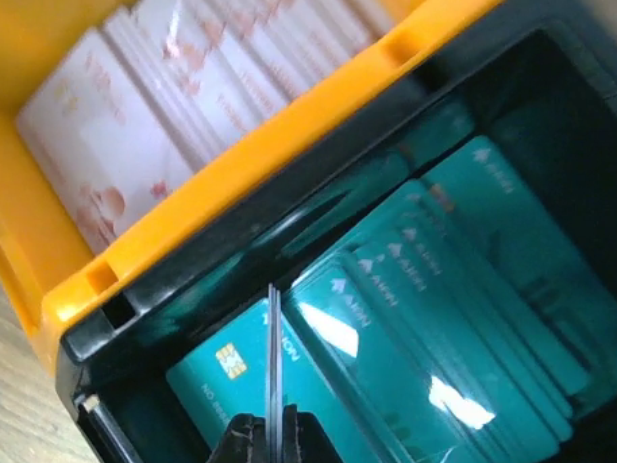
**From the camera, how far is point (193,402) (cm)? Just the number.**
18.5

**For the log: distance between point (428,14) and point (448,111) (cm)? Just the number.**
2.4

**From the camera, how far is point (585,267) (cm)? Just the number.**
17.6

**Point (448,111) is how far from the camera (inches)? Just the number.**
5.3

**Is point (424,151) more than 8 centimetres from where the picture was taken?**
Yes

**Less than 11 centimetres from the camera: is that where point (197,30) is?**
No

